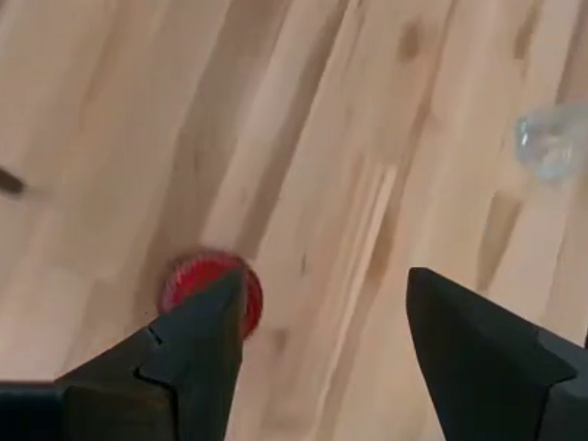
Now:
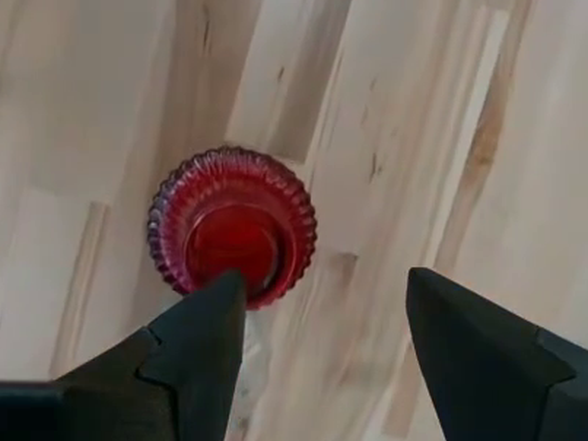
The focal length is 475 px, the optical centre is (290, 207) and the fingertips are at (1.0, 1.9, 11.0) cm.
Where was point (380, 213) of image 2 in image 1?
[306, 301]
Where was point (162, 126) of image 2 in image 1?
[158, 227]
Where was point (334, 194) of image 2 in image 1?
[275, 285]
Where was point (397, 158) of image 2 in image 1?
[319, 263]
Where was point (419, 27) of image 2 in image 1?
[338, 173]
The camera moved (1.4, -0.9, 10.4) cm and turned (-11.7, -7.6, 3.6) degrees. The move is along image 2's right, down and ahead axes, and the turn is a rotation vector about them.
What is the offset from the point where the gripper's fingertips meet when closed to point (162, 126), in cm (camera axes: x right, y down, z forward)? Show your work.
Match in image 1: (158, 227)
Lens distortion: small
With the camera's turn undone = (158, 227) rotated by (11.7, 7.6, -3.6) degrees = (221, 136)
Shift in x = 221 - 162 = 59 px
Pixels from centre = 221 - 290 = -69 px
Depth = (focal length × move right - pixels from centre × move ahead) / shift = (475 × 1.4 - (-69) × 10.4) / 59 = (665 - (-717.6)) / 59 = 1382.6 / 59 = 23.4 cm
Right of the camera = (x - centre x) × depth / focal length = (162 - 290) × 23.4 / 475 = -6.3 cm
Down from the camera = (y - centre y) × depth / focal length = (126 - 207) × 23.4 / 475 = -4.0 cm
Offset = (right, down, depth) - fingertips = (-6.3, -4.0, 23.4) - (1.0, 1.9, 11.0) = (-7.3, -5.9, 12.4) cm
Between the fingers? no
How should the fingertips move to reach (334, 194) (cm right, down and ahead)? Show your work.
Match in image 1: (275, 285)
Lens distortion: small
With the camera's turn undone = (275, 285) rotated by (11.7, 7.6, -3.6) degrees = (340, 186)
Shift in y = 186 - 194 = -8 px, too small to triangulate
Estimated depth ≈ 25.4 cm
Right of the camera = (x - centre x) × depth / focal length = (334 - 290) × 25.4 / 475 = 2.4 cm
Down from the camera = (y - centre y) × depth / focal length = (194 - 207) × 25.4 / 475 = -0.7 cm
Offset = (right, down, depth) - fingertips = (2.4, -0.7, 25.4) - (1.0, 1.9, 11.0) = (1.4, -2.6, 14.4) cm
Between the fingers? no
